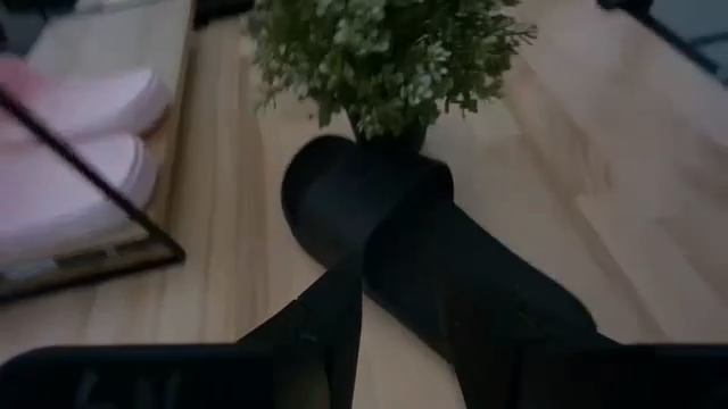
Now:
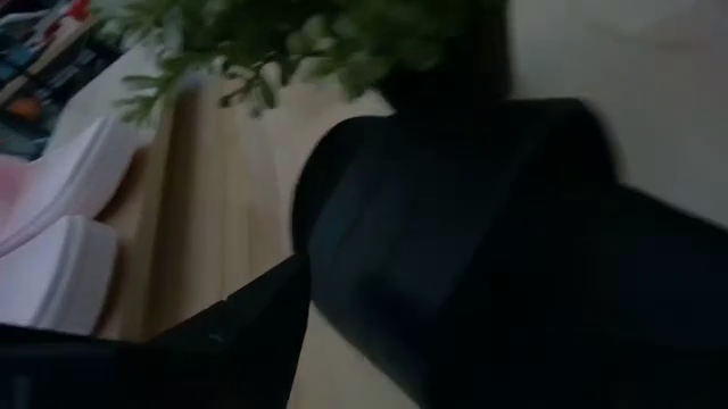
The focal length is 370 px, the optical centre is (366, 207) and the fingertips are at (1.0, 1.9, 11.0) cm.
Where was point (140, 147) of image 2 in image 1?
[169, 103]
